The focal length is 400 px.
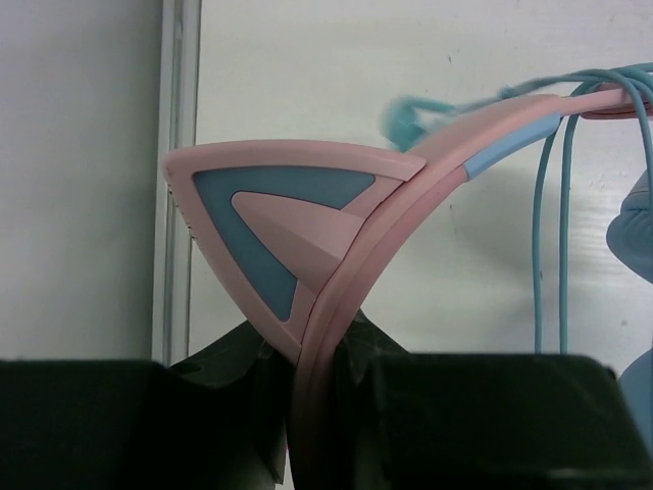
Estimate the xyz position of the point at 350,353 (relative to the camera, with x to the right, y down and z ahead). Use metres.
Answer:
(0.004, 0.020, 0.079)

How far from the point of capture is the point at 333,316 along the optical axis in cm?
8.6

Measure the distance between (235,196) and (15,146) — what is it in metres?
0.267

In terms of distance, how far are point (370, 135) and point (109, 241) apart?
245 mm

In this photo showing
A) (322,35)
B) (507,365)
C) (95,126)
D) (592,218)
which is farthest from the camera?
(95,126)

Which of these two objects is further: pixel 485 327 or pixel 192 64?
pixel 192 64

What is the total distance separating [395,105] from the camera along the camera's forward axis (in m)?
0.258

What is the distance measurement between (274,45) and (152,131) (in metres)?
0.148

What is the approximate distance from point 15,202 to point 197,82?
0.149 metres

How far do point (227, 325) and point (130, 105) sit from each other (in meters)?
0.219

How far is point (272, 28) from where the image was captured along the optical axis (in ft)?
0.889

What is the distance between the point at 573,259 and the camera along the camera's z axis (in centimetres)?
24.2

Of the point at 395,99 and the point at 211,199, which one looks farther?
the point at 395,99

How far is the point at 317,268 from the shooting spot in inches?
3.35

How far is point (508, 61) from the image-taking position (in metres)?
0.243

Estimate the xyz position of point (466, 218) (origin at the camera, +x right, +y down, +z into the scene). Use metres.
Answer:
(0.087, -0.020, 0.253)

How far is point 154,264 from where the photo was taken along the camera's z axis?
343mm

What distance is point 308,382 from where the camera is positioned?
8.8cm

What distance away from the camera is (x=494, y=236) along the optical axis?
0.250m

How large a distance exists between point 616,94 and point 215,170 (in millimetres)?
99

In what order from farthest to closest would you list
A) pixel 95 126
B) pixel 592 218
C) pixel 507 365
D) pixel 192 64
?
pixel 95 126
pixel 192 64
pixel 592 218
pixel 507 365

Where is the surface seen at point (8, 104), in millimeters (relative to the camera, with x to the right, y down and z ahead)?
(-210, -96, 259)

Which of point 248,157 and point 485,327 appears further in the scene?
point 485,327
